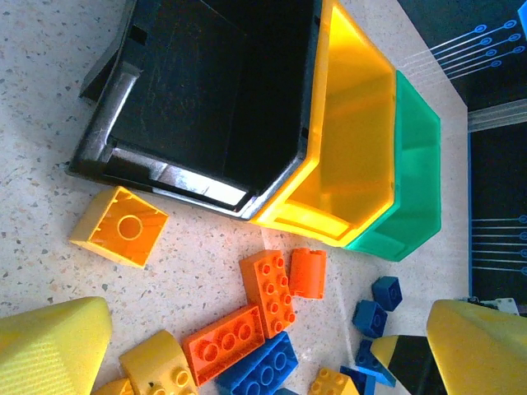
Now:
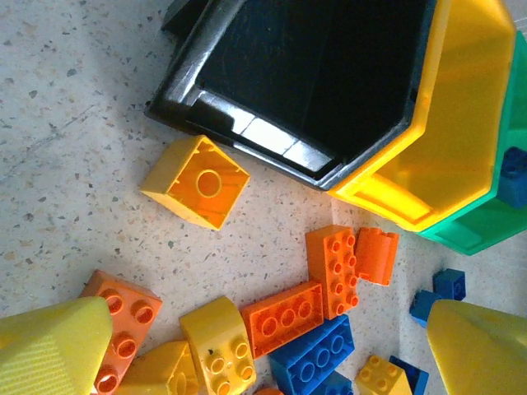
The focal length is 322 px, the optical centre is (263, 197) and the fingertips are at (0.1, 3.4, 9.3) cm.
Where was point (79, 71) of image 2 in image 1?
[1, 140]
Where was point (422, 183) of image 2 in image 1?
[341, 203]
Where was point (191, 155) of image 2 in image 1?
[110, 204]
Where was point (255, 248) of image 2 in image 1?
[191, 281]
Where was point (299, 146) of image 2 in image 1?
[215, 185]
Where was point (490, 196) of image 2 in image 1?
[396, 207]
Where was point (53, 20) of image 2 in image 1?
out of view
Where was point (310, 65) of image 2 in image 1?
[225, 112]
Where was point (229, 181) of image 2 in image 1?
[149, 223]
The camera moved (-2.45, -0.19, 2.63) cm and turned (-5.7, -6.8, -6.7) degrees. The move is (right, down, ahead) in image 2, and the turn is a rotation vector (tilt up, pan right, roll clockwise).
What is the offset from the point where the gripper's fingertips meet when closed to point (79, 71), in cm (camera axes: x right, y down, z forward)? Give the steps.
Match in image 1: (1, 140)
Lens distortion: small, but there's too little parallax to triangulate reliably
Depth by eye ~ 14.7 cm
Right of the camera = (x - centre x) * depth / focal length = (79 - 263) * 14.7 / 322 = -8.4 cm
Down from the camera = (y - centre y) * depth / focal length = (71 - 197) * 14.7 / 322 = -5.8 cm
From the fingertips = (right, down, depth) - fingertips = (-8.4, -5.8, 14.7) - (0.1, 3.4, 9.3) = (-8.5, -9.2, 5.4) cm
Between the fingers? no
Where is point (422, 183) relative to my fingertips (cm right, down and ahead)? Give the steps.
Match in image 1: (341, 203)
Lens distortion: small
With the camera's turn undone = (341, 203) rotated by (5.7, 6.8, 6.7) degrees = (384, 182)
Shift in x = 384 - 422 = -38 px
Pixels from centre = 384 - 263 = 121 px
Depth = (focal length * move right - pixels from centre * move ahead) / shift = (322 * (-2.45) - 121 * 2.63) / (-38) = (-788.9 - 318.23) / (-38) = -1107.13 / (-38) = 29.1 cm
Right of the camera = (x - centre x) * depth / focal length = (422 - 263) * 29.1 / 322 = 14.4 cm
Down from the camera = (y - centre y) * depth / focal length = (183 - 197) * 29.1 / 322 = -1.3 cm
From the fingertips = (right, down, depth) - fingertips = (14.4, -1.3, 29.1) - (0.1, 3.4, 9.3) = (14.3, -4.7, 19.8) cm
Between the fingers? no
